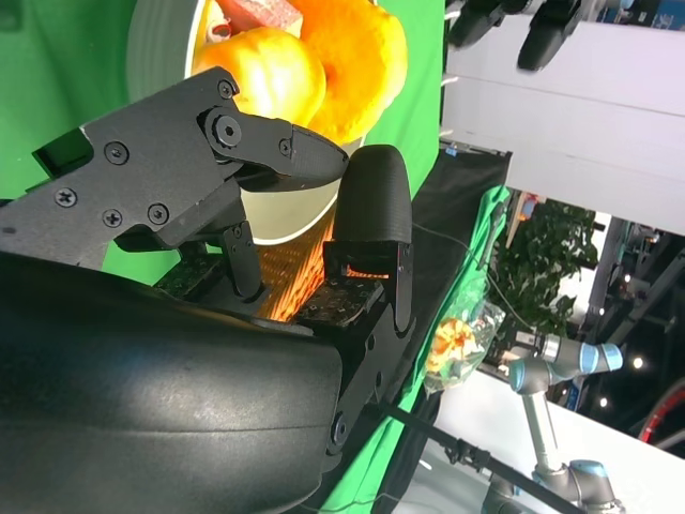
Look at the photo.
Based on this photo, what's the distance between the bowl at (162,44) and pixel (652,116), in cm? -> About 238.7 centimetres.
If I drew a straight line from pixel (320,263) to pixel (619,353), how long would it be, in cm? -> About 118.2 centimetres.
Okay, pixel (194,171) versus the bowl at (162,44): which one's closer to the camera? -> Pixel (194,171).
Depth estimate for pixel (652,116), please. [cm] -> About 193.6 centimetres.
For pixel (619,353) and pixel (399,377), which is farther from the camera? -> Pixel (619,353).
